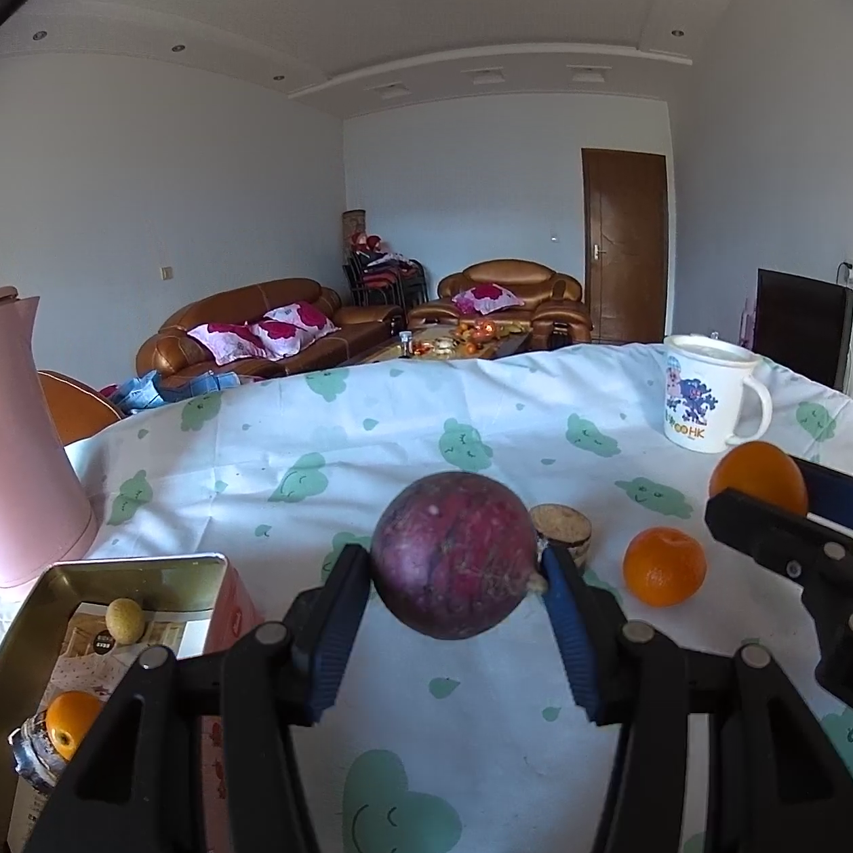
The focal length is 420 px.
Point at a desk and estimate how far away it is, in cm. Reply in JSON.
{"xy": [331, 472], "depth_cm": 33.2}
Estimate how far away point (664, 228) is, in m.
3.415
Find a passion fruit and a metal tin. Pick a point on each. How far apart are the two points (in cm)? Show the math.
Passion fruit: pixel (455, 554), depth ≈ 10.2 cm
Metal tin: pixel (128, 567), depth ≈ 17.2 cm
Difference across the image ≈ 18.7 cm
Depth difference = 17.2 - 10.2 = 7.0 cm
Straight-line distance = sqrt(difference across the image^2 + depth difference^2) = sqrt(18.7^2 + 7.0^2) = 20.0 cm
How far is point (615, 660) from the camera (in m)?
0.070
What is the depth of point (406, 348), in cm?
191.1
